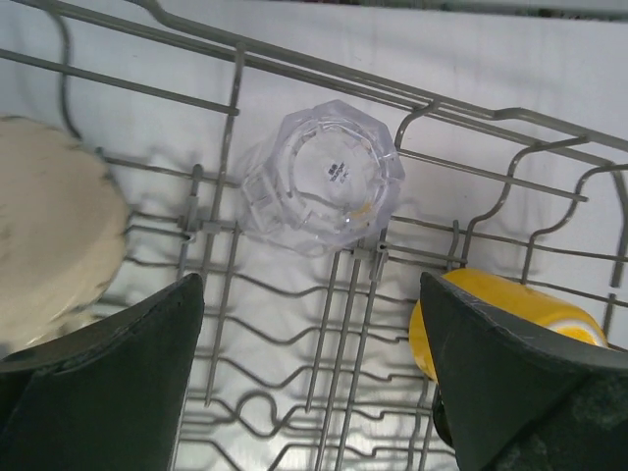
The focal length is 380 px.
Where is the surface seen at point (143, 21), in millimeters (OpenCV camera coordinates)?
(-105, -130, 229)

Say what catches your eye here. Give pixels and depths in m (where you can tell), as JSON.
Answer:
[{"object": "clear glass tumbler", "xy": [324, 177]}, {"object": "yellow mug", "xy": [510, 309]}, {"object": "tan mug", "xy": [49, 236], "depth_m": 0.146}]

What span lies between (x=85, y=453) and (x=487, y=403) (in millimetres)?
89

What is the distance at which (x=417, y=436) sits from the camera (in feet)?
0.978

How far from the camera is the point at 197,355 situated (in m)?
0.253

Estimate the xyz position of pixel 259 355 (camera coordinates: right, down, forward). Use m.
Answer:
(-0.040, 0.083, 0.264)

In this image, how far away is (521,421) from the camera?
0.252ft

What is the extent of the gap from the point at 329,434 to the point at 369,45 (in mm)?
282

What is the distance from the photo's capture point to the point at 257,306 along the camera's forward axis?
0.261 m

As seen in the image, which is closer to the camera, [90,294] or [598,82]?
[90,294]

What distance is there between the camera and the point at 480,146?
0.291 meters

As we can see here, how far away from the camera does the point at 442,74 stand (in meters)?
0.280

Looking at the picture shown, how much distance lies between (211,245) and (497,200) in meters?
0.219

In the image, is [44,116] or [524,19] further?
[524,19]

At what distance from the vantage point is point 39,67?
0.220 m

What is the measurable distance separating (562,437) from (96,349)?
90 mm

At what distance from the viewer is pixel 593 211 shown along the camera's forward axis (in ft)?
1.056

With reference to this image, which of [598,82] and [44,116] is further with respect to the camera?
[598,82]
